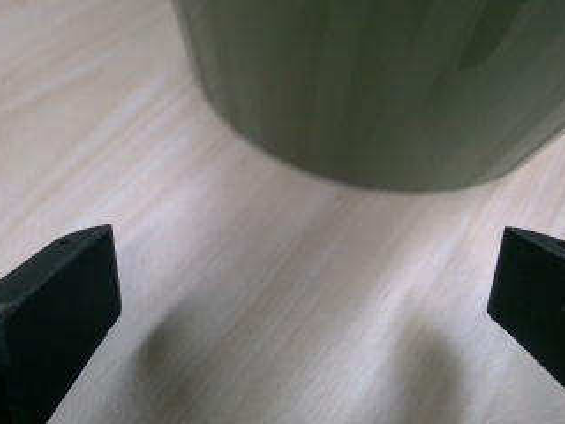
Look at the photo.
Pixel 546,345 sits 7.5cm from the camera.
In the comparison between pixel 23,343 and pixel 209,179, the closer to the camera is pixel 23,343.
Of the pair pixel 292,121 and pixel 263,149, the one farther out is pixel 263,149.
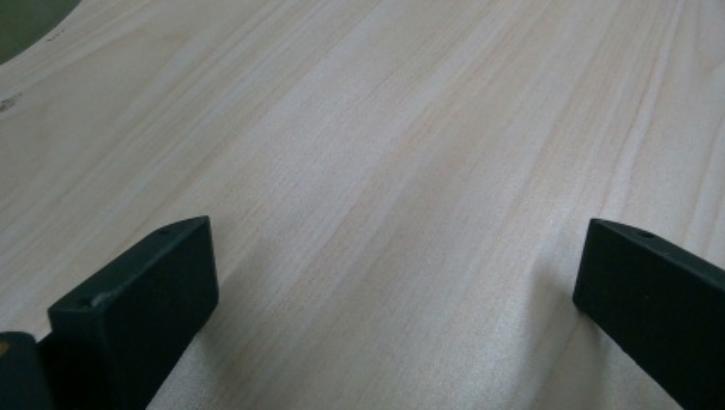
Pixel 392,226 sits 10.7cm from the camera.
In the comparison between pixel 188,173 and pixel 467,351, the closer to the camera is pixel 467,351.
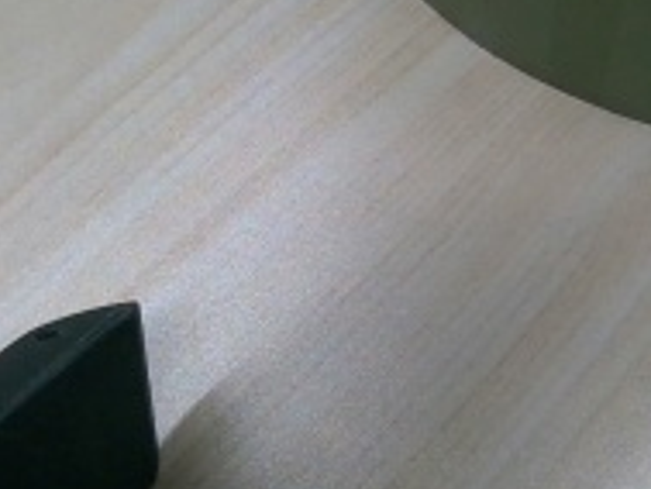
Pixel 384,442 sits 9.8cm from the camera.
